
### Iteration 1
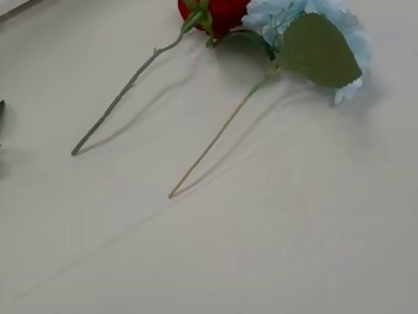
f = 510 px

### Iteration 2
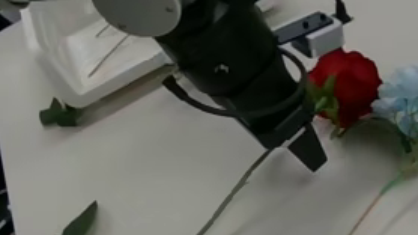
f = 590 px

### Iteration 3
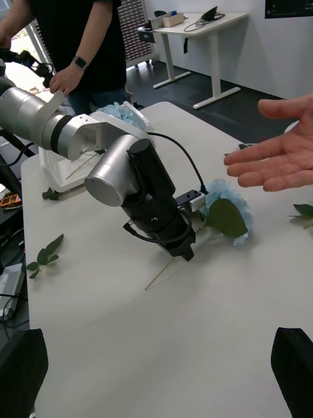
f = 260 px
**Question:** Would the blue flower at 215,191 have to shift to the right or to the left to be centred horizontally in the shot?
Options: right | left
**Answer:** left

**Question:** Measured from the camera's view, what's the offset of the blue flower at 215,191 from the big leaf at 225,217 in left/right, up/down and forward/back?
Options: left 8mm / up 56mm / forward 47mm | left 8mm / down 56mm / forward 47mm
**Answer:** left 8mm / up 56mm / forward 47mm

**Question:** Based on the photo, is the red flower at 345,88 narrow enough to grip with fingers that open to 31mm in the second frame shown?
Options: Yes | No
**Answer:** No

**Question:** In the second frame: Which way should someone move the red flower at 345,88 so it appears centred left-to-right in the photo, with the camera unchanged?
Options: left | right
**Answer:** left

